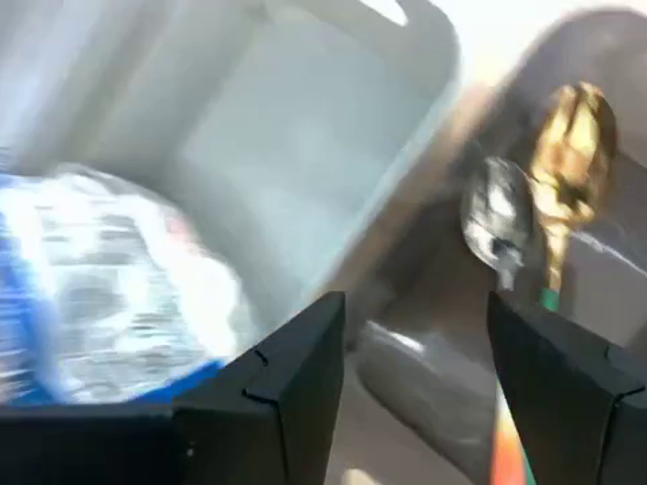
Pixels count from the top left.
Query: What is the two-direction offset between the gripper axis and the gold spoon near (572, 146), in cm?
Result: Right by 7.2 cm; up by 2.7 cm
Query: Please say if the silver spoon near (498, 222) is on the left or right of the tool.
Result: Right
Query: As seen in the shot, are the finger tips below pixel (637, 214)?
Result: Yes
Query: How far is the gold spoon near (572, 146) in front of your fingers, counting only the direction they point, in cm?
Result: 9.8 cm
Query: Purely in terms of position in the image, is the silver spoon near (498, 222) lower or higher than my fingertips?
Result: Higher
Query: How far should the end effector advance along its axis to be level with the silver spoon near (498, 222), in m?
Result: 0.098 m
